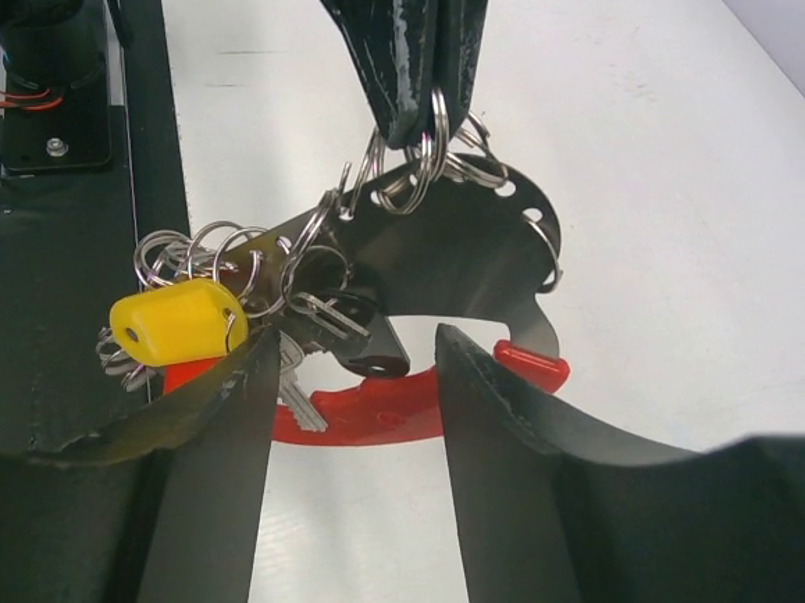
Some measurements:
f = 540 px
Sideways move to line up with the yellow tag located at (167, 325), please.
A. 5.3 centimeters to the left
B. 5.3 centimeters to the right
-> A. 5.3 centimeters to the left
